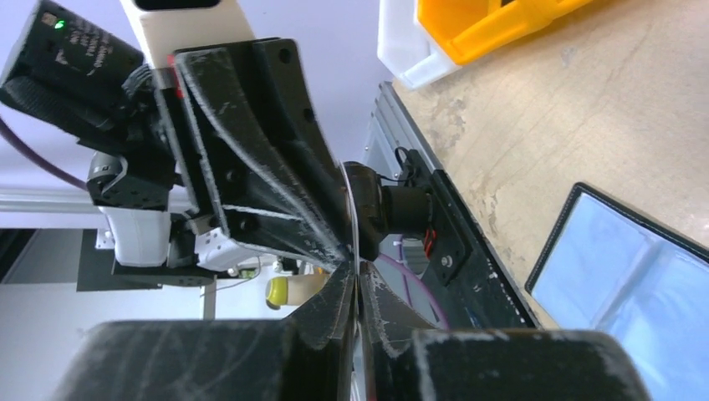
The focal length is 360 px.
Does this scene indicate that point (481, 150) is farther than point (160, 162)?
Yes

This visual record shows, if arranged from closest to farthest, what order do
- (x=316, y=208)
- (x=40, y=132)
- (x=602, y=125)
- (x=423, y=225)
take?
(x=316, y=208) → (x=602, y=125) → (x=423, y=225) → (x=40, y=132)

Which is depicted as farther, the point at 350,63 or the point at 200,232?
the point at 350,63

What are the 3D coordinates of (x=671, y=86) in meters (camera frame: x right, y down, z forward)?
(0.183, -0.070, 0.212)

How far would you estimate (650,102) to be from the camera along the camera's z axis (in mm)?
223

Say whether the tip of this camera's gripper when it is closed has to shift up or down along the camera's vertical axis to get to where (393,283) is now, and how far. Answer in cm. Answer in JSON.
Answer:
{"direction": "down", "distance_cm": 10.0}

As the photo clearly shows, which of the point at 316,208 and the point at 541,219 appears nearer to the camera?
the point at 316,208

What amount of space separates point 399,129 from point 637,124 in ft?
1.261

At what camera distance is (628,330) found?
22.6 centimetres

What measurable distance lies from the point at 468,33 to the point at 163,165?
0.942 ft

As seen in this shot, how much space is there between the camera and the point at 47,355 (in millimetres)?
1872

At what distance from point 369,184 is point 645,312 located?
28.2cm

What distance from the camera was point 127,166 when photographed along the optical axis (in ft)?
0.847

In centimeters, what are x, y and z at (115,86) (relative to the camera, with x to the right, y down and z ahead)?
(-14.5, -7.0, 21.2)

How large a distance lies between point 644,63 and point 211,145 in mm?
265

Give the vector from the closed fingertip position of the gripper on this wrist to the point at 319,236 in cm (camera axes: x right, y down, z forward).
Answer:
(-1.7, -1.2, 2.2)

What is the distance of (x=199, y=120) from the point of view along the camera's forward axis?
0.172 meters

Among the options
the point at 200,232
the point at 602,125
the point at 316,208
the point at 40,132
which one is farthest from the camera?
the point at 40,132

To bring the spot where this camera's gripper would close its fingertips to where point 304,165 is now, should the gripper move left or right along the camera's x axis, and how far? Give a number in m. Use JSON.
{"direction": "left", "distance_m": 0.026}

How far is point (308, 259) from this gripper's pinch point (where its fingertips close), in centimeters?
4.3

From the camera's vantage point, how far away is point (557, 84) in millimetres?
293

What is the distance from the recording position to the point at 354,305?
98 mm

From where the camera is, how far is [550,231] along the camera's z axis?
0.975 ft

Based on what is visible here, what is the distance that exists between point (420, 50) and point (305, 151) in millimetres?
367

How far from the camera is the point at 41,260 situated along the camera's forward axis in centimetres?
221.7

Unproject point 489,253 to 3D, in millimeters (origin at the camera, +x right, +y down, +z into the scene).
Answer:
(133, 50, 376)

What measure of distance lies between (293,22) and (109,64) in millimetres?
417
